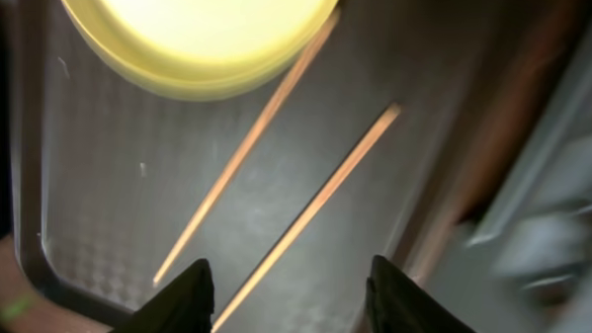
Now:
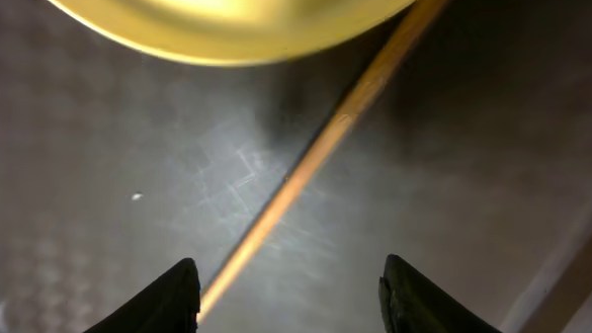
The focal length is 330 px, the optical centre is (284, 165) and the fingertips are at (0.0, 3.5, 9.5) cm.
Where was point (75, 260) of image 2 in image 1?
[102, 213]
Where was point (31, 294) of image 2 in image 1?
[72, 235]
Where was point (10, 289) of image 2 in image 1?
[58, 229]
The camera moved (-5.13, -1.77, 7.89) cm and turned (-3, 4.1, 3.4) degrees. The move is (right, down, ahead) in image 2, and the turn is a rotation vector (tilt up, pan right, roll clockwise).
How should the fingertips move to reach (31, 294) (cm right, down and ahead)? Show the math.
Same point in image 1: (72, 235)
Lens distortion: small
Corrected for the turn = (72, 235) rotated by (3, -4.1, -3.4) degrees = (44, 234)
Shift in y = 234 - 294 = -60 px
Pixels from centre = 234 - 165 = 69 px
Depth = (focal length · move down - pixels from centre · move ahead) / shift = (330 · (-1.77) - 69 · 7.89) / (-60) = (-584.1 - 544.41) / (-60) = -1128.51 / (-60) = 18.8 cm
Right of the camera ≈ -14.6 cm
Down from the camera ≈ 7.4 cm
From the fingertips = (right, down, depth) - fingertips = (-14.6, 7.4, 18.8) - (0.0, 3.5, 9.5) = (-14.6, 3.9, 9.3) cm
Would closing now pinch that exact spot? no
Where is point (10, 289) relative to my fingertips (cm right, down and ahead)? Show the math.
Same point in image 1: (58, 229)
Lens distortion: small
Corrected for the turn = (58, 229) rotated by (3, -4.1, -3.4) degrees = (28, 229)
Shift in y = 229 - 289 = -60 px
Pixels from centre = 229 - 165 = 64 px
Depth = (focal length · move down - pixels from centre · move ahead) / shift = (330 · (-1.77) - 64 · 7.89) / (-60) = (-584.1 - 504.96) / (-60) = -1089.06 / (-60) = 18.2 cm
Right of the camera ≈ -15.3 cm
Down from the camera ≈ 7.0 cm
From the fingertips = (right, down, depth) - fingertips = (-15.3, 7.0, 18.2) - (0.0, 3.5, 9.5) = (-15.3, 3.5, 8.7) cm
Would closing now pinch that exact spot? no
